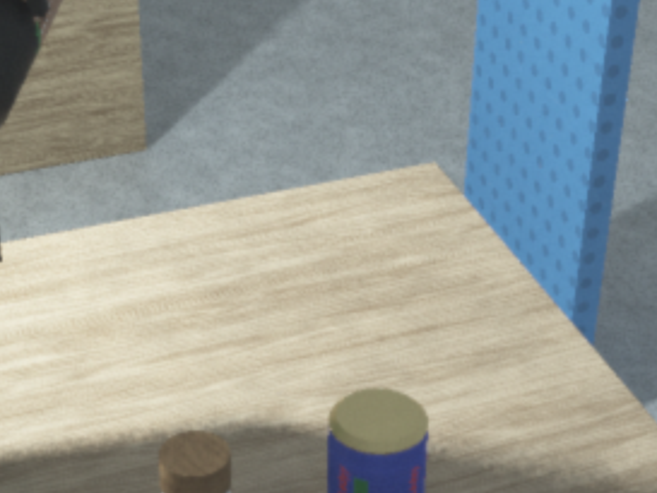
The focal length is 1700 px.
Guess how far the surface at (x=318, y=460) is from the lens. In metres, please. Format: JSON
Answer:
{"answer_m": 1.06}
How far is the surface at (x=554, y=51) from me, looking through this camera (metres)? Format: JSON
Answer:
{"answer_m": 2.31}
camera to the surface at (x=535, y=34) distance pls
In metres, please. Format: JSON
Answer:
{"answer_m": 2.36}
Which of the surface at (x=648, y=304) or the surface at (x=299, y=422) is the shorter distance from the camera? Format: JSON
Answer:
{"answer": "surface at (x=299, y=422)"}
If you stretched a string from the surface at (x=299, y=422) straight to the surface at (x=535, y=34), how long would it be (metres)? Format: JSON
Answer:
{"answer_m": 1.36}
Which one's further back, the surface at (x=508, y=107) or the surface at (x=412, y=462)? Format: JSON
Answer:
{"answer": "surface at (x=508, y=107)"}
